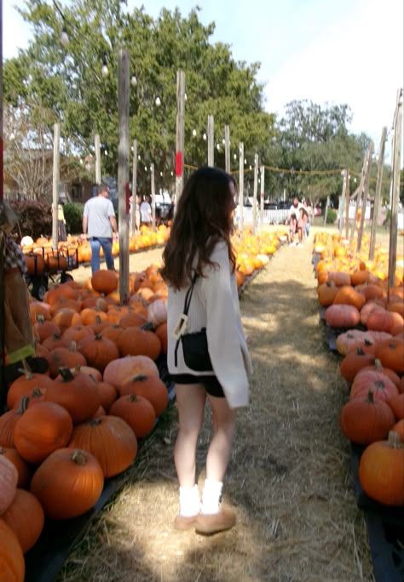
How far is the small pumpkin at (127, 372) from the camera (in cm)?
372.3
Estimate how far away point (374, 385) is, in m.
3.510
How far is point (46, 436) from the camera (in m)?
2.533
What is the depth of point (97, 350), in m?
3.990
